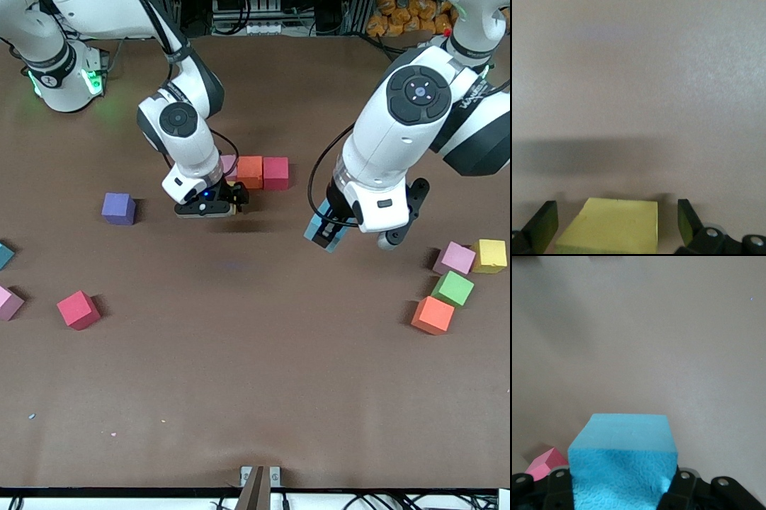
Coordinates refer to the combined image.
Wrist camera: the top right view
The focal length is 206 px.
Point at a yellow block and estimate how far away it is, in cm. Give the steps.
Location: (612, 225)
Opposite edges: (568, 226), (657, 226)
Size in pixels = 657 - 568 = 89 px
Actual size ~ 5.8 cm
Distance = focal length * actual size / size in pixels = 206 * 5.8 / 89 = 13.4 cm
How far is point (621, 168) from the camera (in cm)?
16.9
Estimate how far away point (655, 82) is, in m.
0.160
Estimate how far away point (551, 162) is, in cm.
17.7
